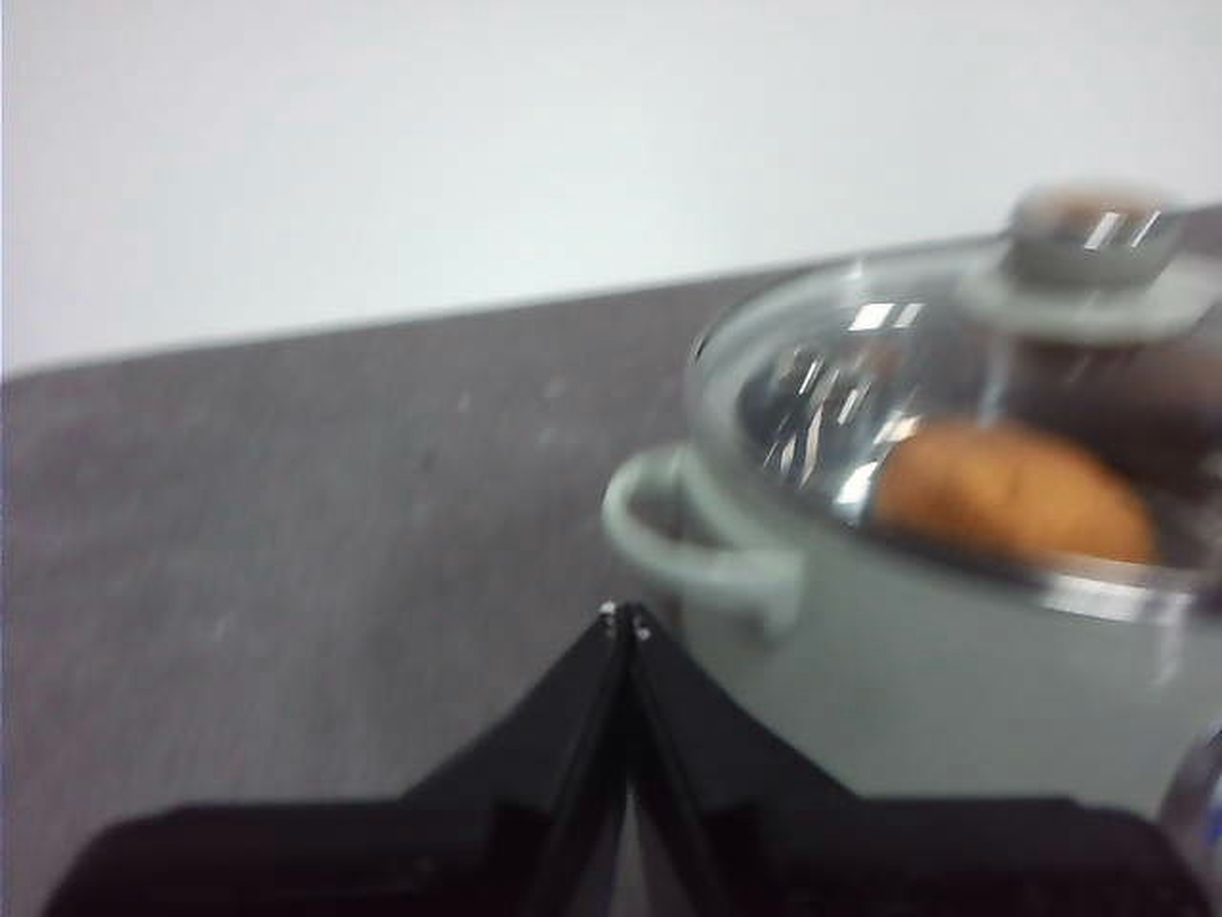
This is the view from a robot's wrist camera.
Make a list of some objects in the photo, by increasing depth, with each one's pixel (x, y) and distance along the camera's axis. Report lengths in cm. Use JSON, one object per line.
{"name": "brown potato", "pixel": [1018, 491], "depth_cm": 28.9}
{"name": "glass pot lid", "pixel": [1039, 402], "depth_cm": 32.2}

